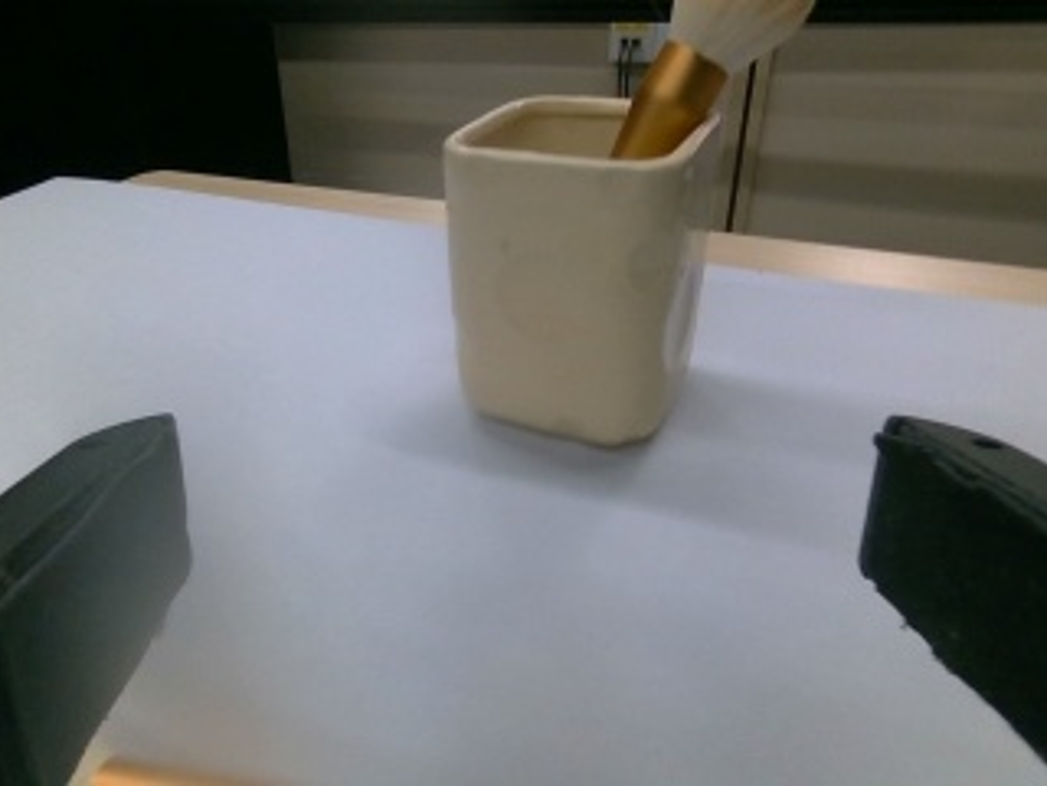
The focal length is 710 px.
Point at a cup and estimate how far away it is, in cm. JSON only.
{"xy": [577, 273], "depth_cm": 22.6}
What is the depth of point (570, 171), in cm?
21.1
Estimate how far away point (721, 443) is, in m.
0.267
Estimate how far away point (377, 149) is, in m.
1.691
